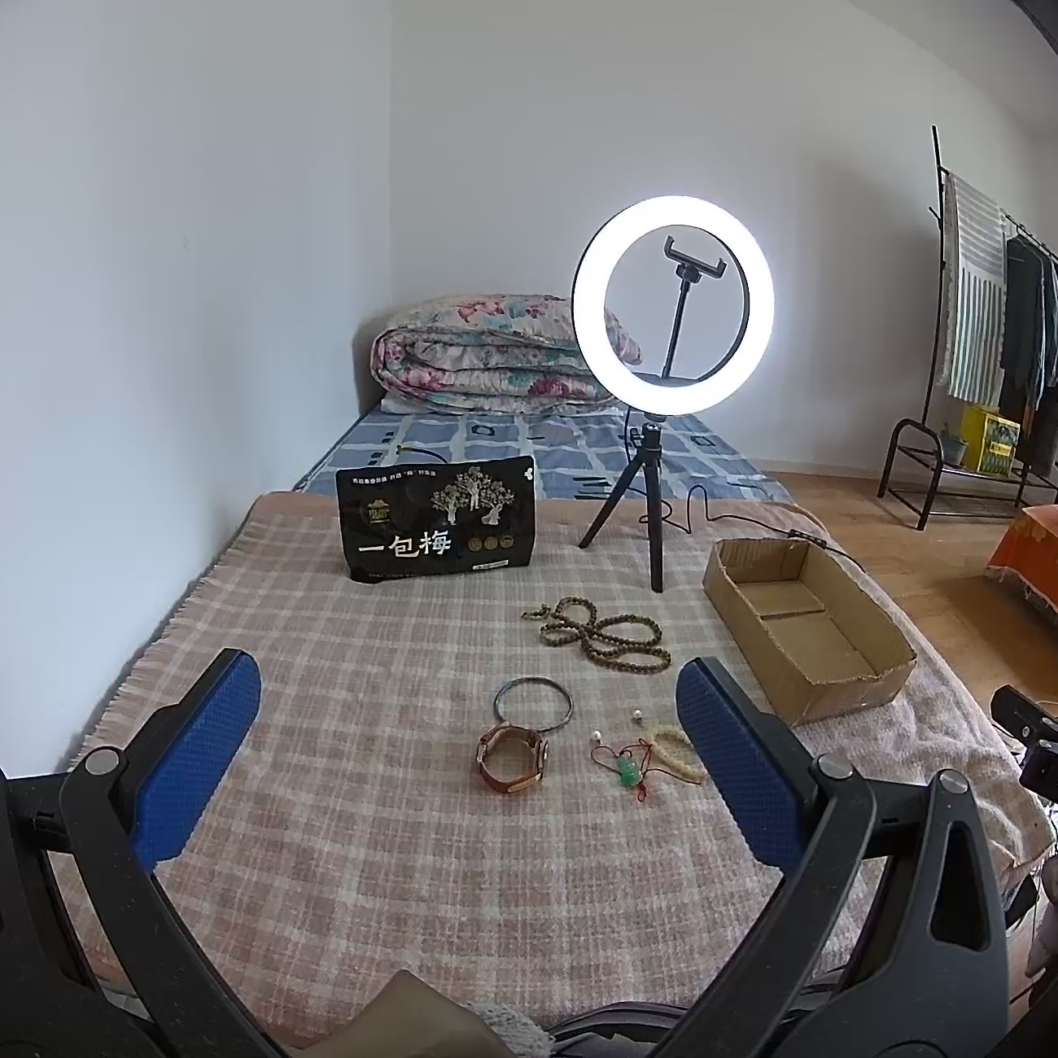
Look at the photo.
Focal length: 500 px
Looking at the image, the black snack bag at x=439, y=526 is positioned relative to the green pendant at x=626, y=770 in this vertical direction: up.
Carrying the black snack bag at x=439, y=526 to the small tripod at x=658, y=505 means a horizontal move to the right in the frame.
For the black snack bag at x=439, y=526 to get to the green pendant at x=626, y=770, it must be dragged across the image to the right.
the depth move for the small tripod at x=658, y=505 to reach the brown-strap watch at x=512, y=758, relative to the camera, is closer
In this shot, the vertical image direction of the small tripod at x=658, y=505 with respect to the green pendant at x=626, y=770 is up.
the depth move for the black snack bag at x=439, y=526 to reach the brown-strap watch at x=512, y=758, relative to the camera, is closer
In distance from the camera, the green pendant at x=626, y=770 compared with the small tripod at x=658, y=505 is closer.
